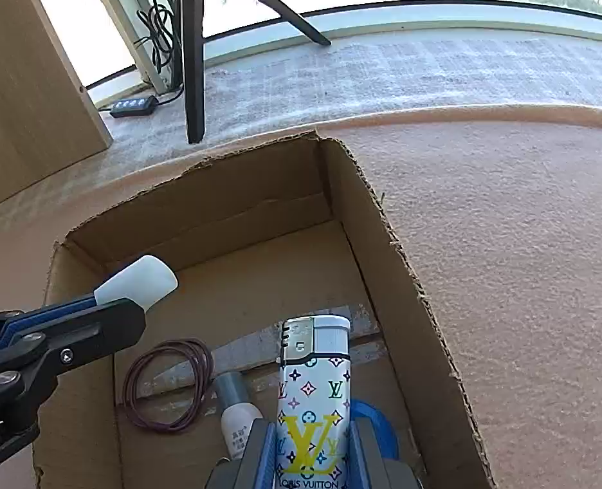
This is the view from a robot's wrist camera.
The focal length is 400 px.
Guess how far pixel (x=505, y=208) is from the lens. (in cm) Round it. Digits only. 22
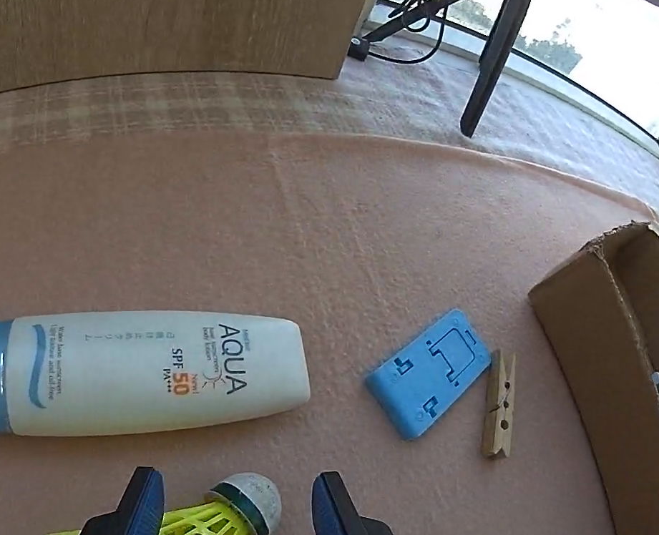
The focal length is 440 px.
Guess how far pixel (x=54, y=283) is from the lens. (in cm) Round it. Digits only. 16
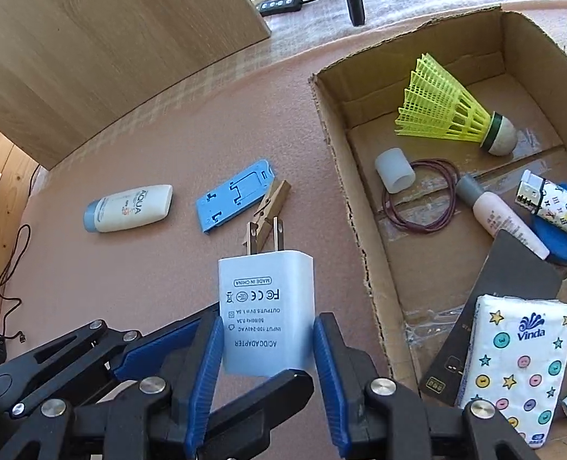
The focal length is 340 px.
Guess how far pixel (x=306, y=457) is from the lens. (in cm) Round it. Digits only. 18
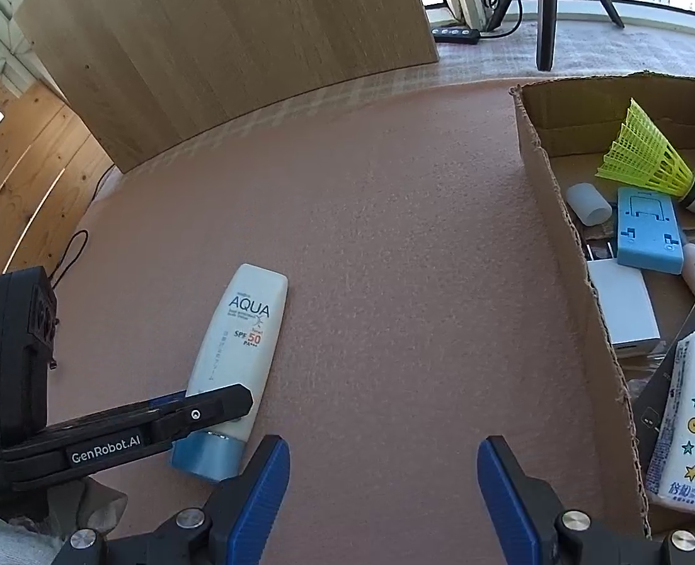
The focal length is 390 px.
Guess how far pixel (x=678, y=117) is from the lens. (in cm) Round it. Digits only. 18
